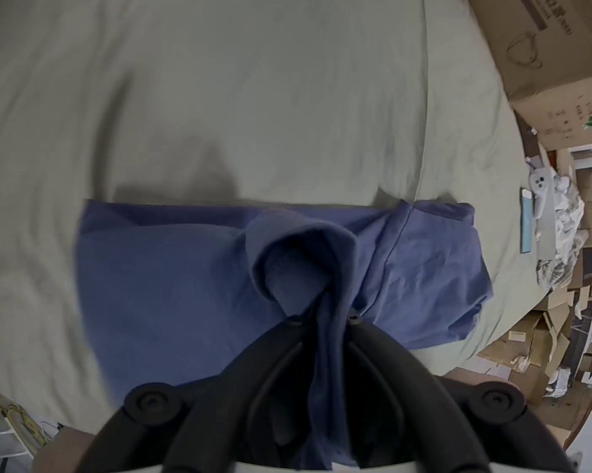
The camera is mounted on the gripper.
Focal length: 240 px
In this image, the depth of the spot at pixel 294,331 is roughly 8.7cm.
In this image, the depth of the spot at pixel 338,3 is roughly 21.3cm.
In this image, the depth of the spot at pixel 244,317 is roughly 17.0cm.
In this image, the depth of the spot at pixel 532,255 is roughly 44.4cm.
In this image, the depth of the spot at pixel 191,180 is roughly 17.3cm.
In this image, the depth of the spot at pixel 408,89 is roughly 24.9cm.
